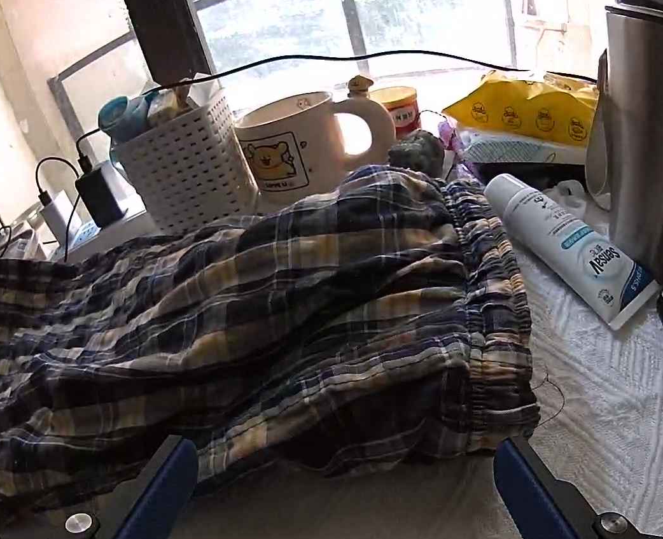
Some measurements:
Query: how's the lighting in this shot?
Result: bright daylight comes from the window at the back and washes it out, while the front is darker.
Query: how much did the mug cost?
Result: can't tell from a photo
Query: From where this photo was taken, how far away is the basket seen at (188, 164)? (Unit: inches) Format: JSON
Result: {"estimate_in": 12.3}
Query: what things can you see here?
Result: there's a plaid garment with an elastic waistband, a white tube, a mug with a cartoon bear, a white basket, a yellow packet, a metal container and some cables and plugs by a window.
